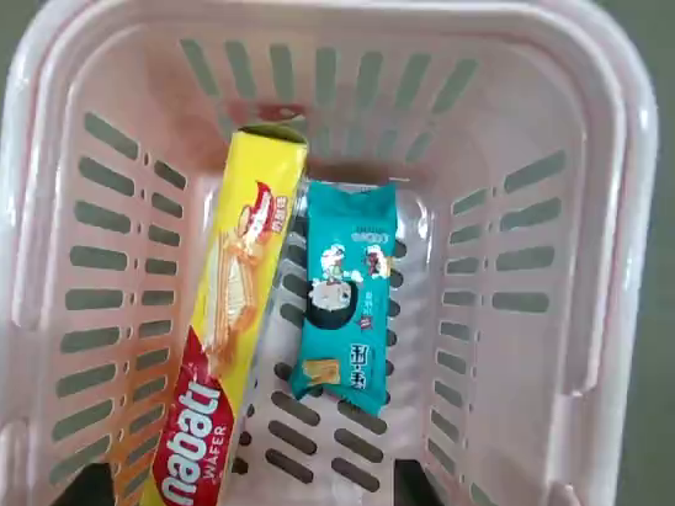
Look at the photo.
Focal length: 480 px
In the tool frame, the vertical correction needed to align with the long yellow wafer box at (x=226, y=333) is 0.034 m up.
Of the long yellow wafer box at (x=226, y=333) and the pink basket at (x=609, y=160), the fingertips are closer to the long yellow wafer box.
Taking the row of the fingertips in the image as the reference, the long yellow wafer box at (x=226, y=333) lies above it.
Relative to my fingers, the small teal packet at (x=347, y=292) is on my right.
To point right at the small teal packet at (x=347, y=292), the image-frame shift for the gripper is up.
